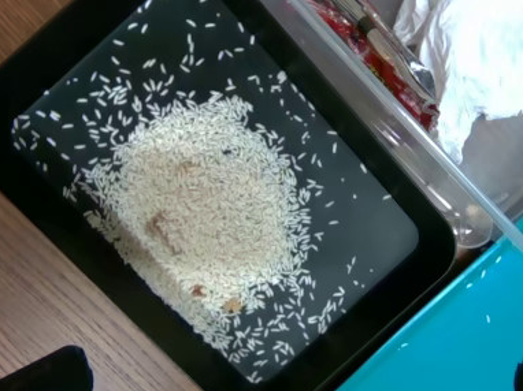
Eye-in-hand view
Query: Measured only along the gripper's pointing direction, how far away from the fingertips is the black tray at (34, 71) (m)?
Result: Looks like 0.212 m.
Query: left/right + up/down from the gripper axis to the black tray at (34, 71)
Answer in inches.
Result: The gripper should go 6.6 in to the left and 1.3 in up.
